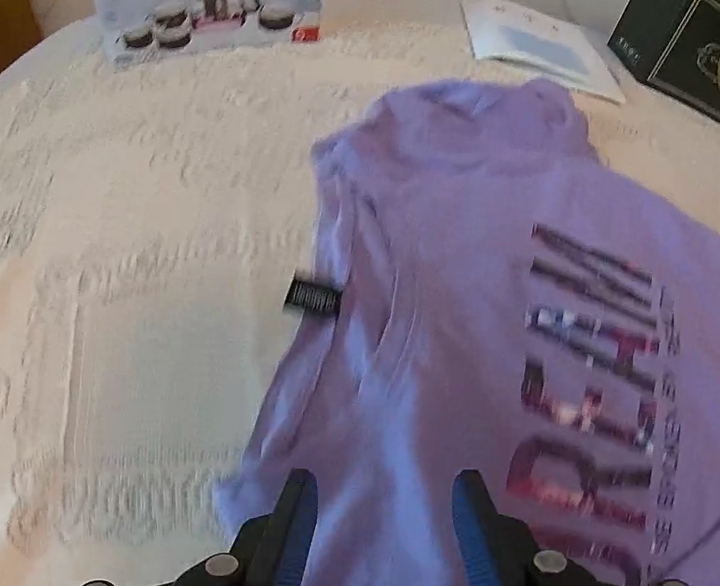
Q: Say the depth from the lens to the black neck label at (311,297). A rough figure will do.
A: 206 mm
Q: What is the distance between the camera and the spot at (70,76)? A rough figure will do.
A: 340 mm
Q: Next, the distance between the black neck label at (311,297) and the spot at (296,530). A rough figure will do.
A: 129 mm
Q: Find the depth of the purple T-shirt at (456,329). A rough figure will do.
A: 205 mm
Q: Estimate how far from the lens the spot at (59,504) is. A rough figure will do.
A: 153 mm
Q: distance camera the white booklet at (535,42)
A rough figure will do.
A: 382 mm
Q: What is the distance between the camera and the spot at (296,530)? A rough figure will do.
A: 88 mm
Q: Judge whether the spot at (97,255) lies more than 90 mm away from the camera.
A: yes
